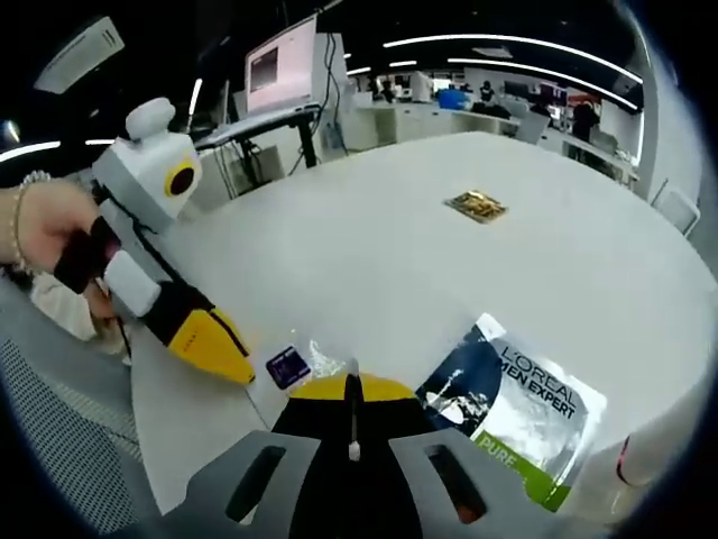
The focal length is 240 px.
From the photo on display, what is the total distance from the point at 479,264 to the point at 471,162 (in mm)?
339

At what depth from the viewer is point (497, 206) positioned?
257mm

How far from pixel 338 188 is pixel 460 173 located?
0.211 m

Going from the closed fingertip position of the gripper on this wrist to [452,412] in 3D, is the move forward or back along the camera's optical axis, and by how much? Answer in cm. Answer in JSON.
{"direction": "back", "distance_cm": 3.1}

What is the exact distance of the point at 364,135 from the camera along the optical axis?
314.6 centimetres

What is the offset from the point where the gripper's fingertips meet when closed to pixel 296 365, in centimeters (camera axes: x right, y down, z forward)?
(-4.7, 0.2, 0.6)

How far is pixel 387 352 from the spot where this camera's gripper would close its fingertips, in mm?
13

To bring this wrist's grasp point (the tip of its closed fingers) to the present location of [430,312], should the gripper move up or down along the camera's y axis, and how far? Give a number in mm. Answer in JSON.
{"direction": "up", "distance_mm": 27}

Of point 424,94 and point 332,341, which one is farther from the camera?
point 424,94

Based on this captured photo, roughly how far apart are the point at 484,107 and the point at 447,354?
2.628 m

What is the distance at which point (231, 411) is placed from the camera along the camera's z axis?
0.363 feet

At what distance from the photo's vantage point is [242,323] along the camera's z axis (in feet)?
0.537

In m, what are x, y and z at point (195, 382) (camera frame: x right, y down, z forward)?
(-0.112, 0.078, 0.126)

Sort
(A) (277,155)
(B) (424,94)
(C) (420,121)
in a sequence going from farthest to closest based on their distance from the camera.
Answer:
(B) (424,94)
(C) (420,121)
(A) (277,155)

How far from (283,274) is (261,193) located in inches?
9.73

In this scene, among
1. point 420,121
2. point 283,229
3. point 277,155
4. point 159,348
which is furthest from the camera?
point 420,121

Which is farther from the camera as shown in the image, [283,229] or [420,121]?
[420,121]

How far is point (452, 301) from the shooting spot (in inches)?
6.21

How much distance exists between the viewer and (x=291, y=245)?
9.33 inches

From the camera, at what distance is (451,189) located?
30.5cm

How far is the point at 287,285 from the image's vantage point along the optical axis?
19.1 centimetres

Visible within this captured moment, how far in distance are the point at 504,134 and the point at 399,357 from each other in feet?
8.551

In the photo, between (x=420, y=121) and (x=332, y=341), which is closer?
(x=332, y=341)

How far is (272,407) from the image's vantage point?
11.4cm

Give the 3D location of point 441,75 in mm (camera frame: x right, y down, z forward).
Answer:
(1838, -4159, 3544)

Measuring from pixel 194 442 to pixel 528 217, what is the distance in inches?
15.25

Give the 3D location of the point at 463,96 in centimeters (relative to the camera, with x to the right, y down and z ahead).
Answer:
(114.4, -184.1, 180.7)
